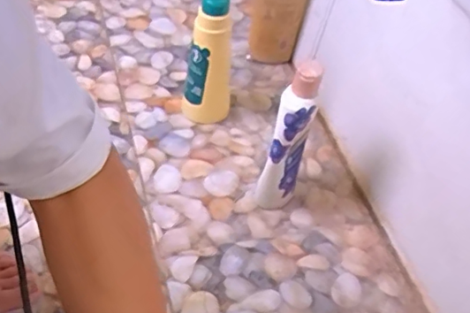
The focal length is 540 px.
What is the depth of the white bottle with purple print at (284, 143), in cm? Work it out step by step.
Opposite edges: (311, 60), (270, 208)
Actual size ≈ 19.4 cm
Apparent size = √((311 − 270)² + (208 − 60)²) = 154 px
Distance from the camera = focal length × actual size ÷ apparent size = 540 × 19.4 ÷ 154 = 68.0 cm
